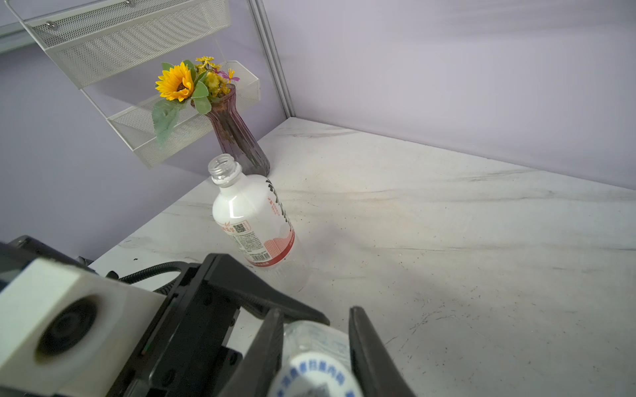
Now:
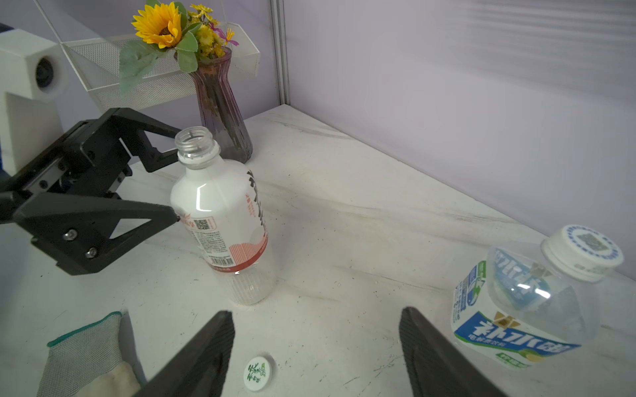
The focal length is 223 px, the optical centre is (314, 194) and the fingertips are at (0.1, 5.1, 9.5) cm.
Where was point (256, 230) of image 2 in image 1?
[282, 226]
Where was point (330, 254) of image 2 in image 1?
[354, 239]
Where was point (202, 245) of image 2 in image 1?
[243, 246]
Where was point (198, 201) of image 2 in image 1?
[231, 211]
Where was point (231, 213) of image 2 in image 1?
[259, 215]
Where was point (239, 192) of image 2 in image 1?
[262, 197]
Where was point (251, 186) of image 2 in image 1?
[271, 191]
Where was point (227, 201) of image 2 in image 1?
[254, 206]
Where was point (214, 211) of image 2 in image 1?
[246, 216]
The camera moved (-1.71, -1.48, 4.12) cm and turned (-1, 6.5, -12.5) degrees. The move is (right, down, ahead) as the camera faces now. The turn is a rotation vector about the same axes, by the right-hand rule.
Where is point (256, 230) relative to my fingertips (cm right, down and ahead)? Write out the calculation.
Same point in image 1: (282, 226)
Lens distortion: small
Corrected for the turn = (282, 226) rotated by (1, -6.5, 12.5) degrees = (250, 212)
Disparity in y = 212 − 230 = -18 px
Pixels from centre = 212 − 194 = 18 px
Depth = (focal length × move down − pixels from centre × move ahead) / disparity = (223 × (-1.48) − 18 × 4.12) / (-18) = (-330.04 − 74.16) / (-18) = -404.2 / (-18) = 22.5 cm
Right of the camera ≈ -5.8 cm
Down from the camera ≈ 3.4 cm
Offset = (right, down, depth) − fingertips = (-5.8, 3.4, 22.5) − (0.1, 5.1, 9.5) = (-5.9, -1.7, 13.0) cm
Between the fingers? no
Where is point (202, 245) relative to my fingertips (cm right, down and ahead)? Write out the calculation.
Same point in image 1: (243, 246)
Lens distortion: small
Corrected for the turn = (243, 246) rotated by (1, -6.5, 12.5) degrees = (205, 224)
Disparity in y = 224 − 245 = -21 px
Pixels from centre = 224 − 194 = 30 px
Depth = (focal length × move down − pixels from centre × move ahead) / disparity = (223 × (-1.48) − 30 × 4.12) / (-21) = (-330.04 − 123.6) / (-21) = -453.64 / (-21) = 21.6 cm
Right of the camera ≈ -10.8 cm
Down from the camera ≈ 4.6 cm
Offset = (right, down, depth) − fingertips = (-10.8, 4.6, 21.6) − (0.1, 5.1, 9.5) = (-10.9, -0.5, 12.1) cm
Between the fingers? no
